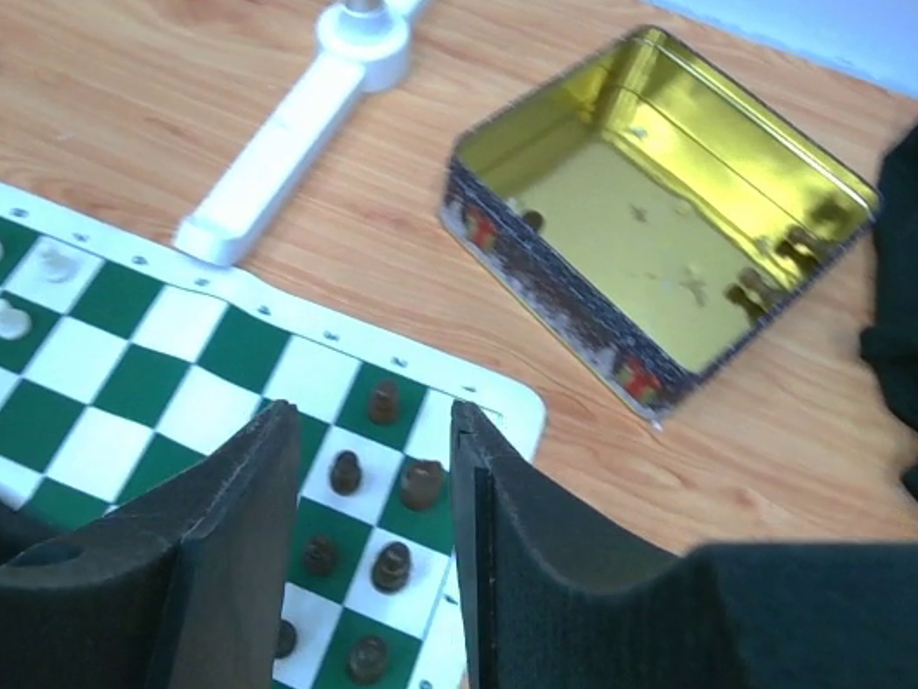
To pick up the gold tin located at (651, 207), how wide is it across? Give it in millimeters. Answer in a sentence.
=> For the gold tin located at (651, 207), the width is 180 millimeters.
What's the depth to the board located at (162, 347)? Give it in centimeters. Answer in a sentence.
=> From the lens, the board located at (162, 347) is about 36.9 centimeters away.
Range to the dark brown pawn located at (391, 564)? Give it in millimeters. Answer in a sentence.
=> From where the picture was taken, the dark brown pawn located at (391, 564) is about 313 millimeters away.
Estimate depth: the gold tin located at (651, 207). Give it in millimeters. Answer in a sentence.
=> The gold tin located at (651, 207) is at a depth of 437 millimeters.
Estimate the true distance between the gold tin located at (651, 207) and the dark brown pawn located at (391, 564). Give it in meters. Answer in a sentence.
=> distance from the gold tin located at (651, 207) to the dark brown pawn located at (391, 564) is roughly 0.259 meters
